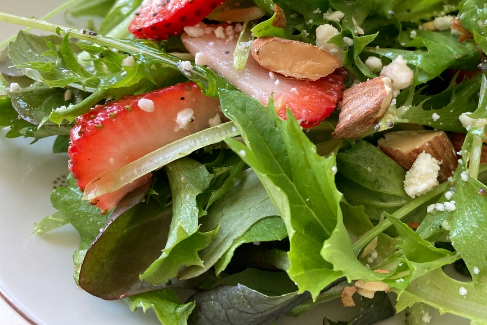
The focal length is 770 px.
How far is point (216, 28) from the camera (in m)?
0.18
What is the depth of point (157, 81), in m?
0.18
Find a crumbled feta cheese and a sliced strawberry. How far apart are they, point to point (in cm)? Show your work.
Crumbled feta cheese: at (422, 176), depth ≈ 16.7 cm
Sliced strawberry: at (266, 81), depth ≈ 17.2 cm
Offset across the image ≈ 4.0 cm
Depth offset = 17.2 - 16.7 = 0.5 cm
Total distance = √(offset across the image² + depth offset²) = √(4.0² + 0.5²) = 4.0 cm
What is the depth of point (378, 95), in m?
0.16
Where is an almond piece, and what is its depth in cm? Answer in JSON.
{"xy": [293, 58], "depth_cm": 16.9}
